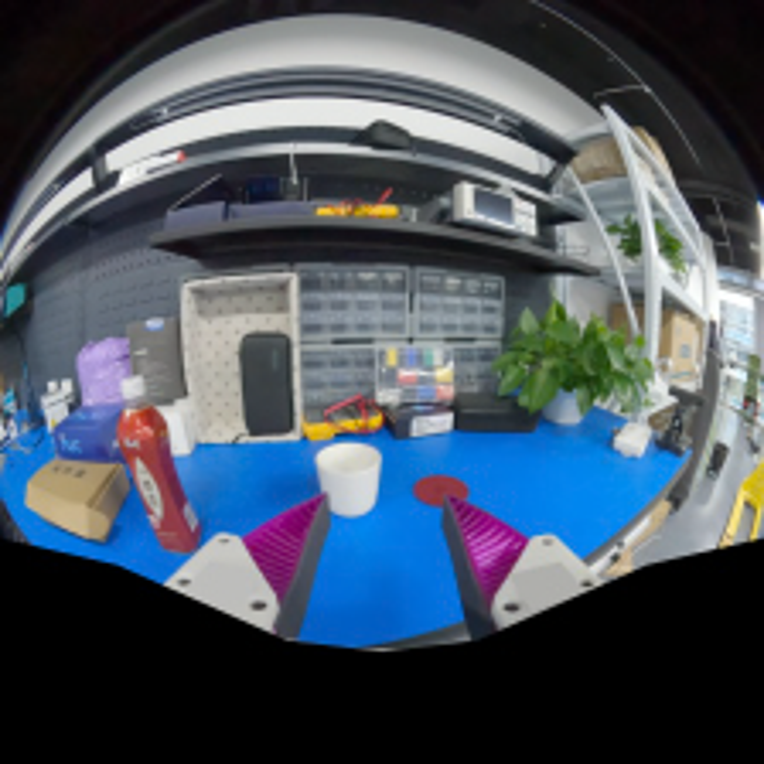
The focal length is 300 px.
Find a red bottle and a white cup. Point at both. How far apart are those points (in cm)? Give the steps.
Red bottle: at (141, 431), depth: about 22.3 cm
White cup: at (356, 475), depth: about 35.2 cm
Difference across the image: about 22.3 cm
Depth difference = 35.2 - 22.3 = 12.9 cm
Straight-line distance = sqrt(difference across the image^2 + depth difference^2) = sqrt(22.3^2 + 12.9^2) = 25.8 cm
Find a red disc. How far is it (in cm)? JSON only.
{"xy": [434, 489], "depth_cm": 45.5}
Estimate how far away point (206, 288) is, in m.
0.526
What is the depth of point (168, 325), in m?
0.536
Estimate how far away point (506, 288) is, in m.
0.944
